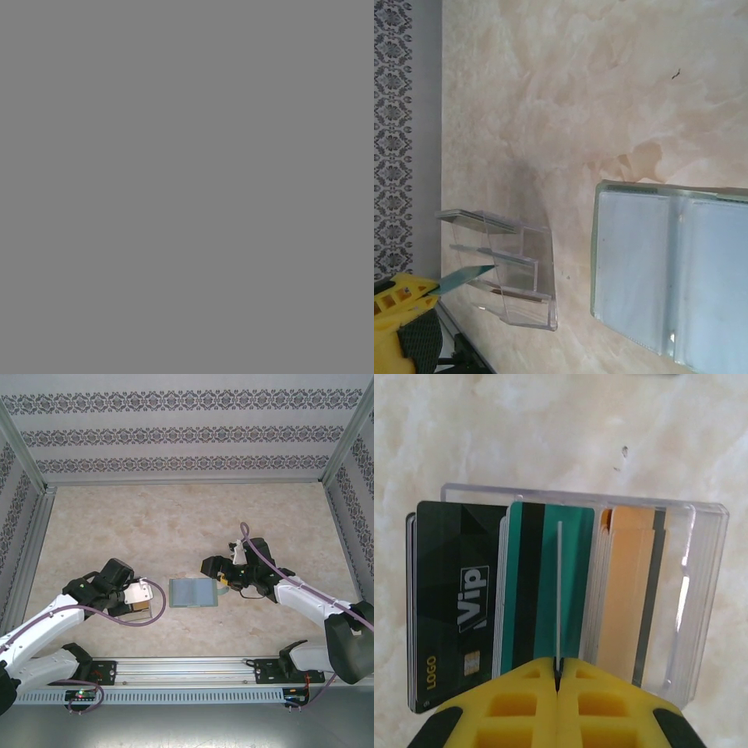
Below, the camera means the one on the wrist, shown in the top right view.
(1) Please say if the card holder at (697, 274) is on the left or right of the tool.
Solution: right
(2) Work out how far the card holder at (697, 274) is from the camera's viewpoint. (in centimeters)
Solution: ~17.9 cm
